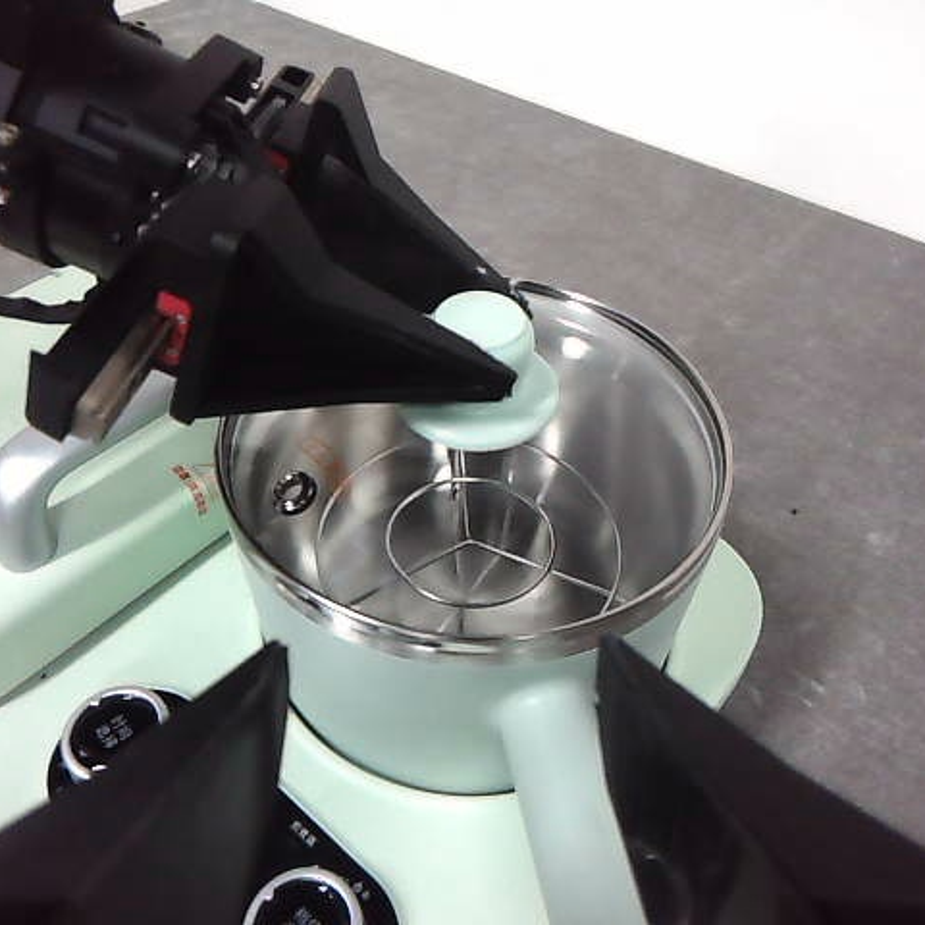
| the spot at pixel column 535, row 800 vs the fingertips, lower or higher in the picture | lower |
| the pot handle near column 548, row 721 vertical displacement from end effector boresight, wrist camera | 0.077 metres down |
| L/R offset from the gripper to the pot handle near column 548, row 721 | 0.028 metres to the right |
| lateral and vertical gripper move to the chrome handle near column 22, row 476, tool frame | 0.136 metres to the left and 0.035 metres down |
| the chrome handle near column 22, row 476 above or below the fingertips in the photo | above |
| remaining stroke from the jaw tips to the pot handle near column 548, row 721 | 0.086 metres |
